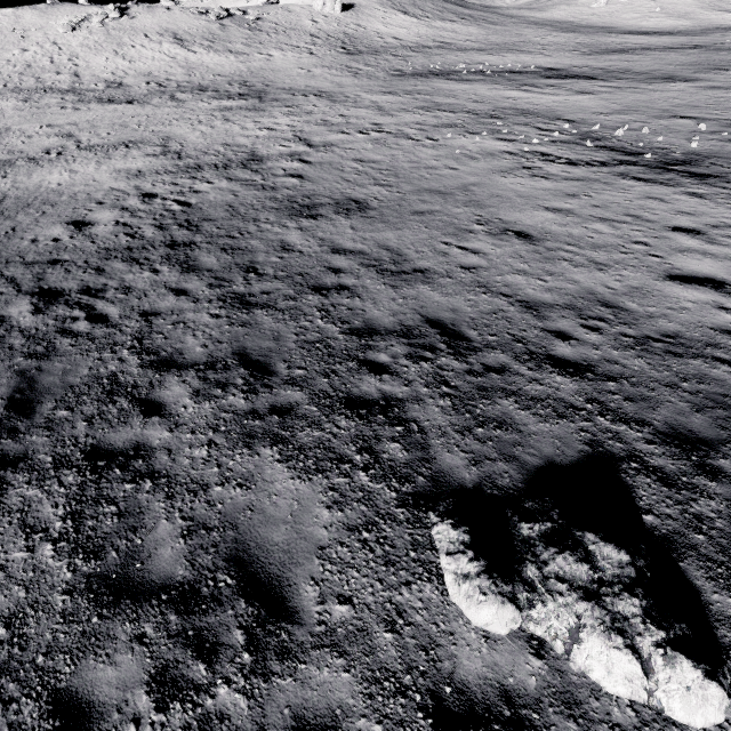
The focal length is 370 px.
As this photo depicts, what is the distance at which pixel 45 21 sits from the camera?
143ft

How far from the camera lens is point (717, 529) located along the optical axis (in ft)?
15.4

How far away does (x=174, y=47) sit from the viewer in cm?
4038

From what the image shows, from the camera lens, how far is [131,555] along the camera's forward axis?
461 centimetres

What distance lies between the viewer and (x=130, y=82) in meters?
32.6

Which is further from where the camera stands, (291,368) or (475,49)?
(475,49)

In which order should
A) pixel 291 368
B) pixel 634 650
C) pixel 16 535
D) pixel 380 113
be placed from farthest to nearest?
pixel 380 113 → pixel 291 368 → pixel 16 535 → pixel 634 650

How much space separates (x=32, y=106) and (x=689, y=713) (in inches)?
1761

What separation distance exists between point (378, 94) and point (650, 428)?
31036 mm

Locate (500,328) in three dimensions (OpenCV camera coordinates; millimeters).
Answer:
(2994, -821, 8086)

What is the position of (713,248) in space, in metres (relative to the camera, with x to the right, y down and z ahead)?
(9.95, -3.35, 10.45)

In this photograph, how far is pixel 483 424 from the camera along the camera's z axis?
19.9 ft

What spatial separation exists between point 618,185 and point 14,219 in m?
23.2

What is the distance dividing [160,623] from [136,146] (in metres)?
24.8

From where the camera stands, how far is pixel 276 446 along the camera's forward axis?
580cm

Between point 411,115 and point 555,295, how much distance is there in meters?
19.7

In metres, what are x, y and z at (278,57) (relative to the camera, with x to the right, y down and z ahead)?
(-9.57, -33.71, 40.03)

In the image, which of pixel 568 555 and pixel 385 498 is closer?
pixel 568 555

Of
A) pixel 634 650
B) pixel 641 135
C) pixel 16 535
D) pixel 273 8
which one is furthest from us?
pixel 273 8

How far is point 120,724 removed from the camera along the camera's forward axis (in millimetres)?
3479

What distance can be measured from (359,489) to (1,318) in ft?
32.2

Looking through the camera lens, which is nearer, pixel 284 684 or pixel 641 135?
pixel 284 684

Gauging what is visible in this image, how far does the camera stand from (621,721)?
11.1 feet
